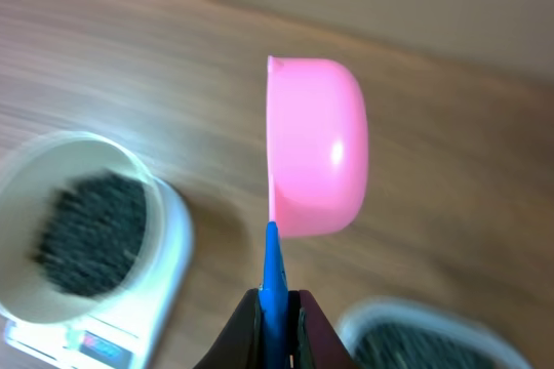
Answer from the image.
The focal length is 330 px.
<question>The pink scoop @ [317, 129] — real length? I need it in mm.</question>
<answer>62 millimetres</answer>
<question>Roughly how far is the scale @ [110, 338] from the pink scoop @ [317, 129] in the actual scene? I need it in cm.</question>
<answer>34.9 centimetres</answer>
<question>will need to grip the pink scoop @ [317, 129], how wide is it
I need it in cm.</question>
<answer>3.3 centimetres</answer>
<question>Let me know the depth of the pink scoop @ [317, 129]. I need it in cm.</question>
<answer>10.5 centimetres</answer>
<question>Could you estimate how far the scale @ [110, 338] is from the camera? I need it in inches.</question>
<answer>13.4 inches</answer>
